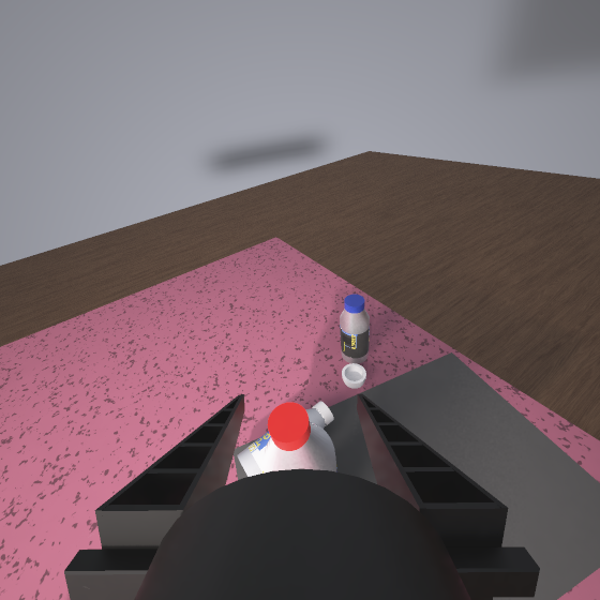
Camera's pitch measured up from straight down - 52°
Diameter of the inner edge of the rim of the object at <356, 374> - 1.2 in
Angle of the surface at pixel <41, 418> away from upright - 90°
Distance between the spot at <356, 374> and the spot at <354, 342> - 2.2 in
